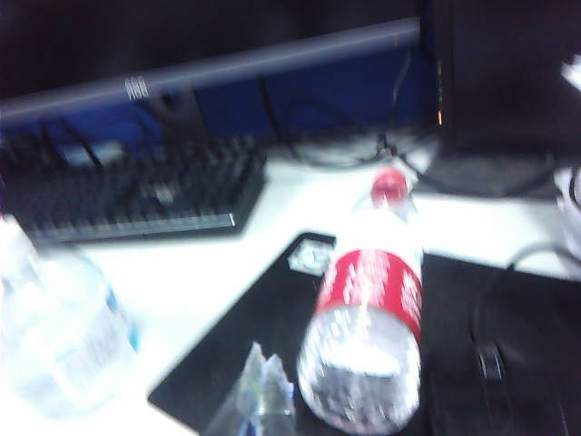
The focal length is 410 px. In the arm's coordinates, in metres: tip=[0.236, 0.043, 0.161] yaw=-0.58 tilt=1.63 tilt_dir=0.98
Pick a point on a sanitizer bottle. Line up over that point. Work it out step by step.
Sanitizer bottle: at (59, 337)
Spot straight below the gripper: below the picture
Offset right in the picture ≈ -0.158 m
Offset up in the picture ≈ 0.121 m
Picture right, in the arm's axes = (cos(yaw), sin(yaw)) = (cos(-0.58), sin(-0.58)) = (0.836, -0.548)
Picture up, in the arm's axes = (-sin(yaw), cos(yaw)) = (0.548, 0.836)
Move = offset right · picture right + offset up · picture up = -0.158 · (0.836, -0.548) + 0.121 · (0.548, 0.836) = (-0.066, 0.188) m
New position = tip + move = (0.236, 0.043) + (-0.066, 0.188) = (0.170, 0.231) m
Distance to move = √((-0.066)² + 0.188²) = 0.199 m
Already lined up (within 0.02 m)? 0.199 ≥ 0.02, so no
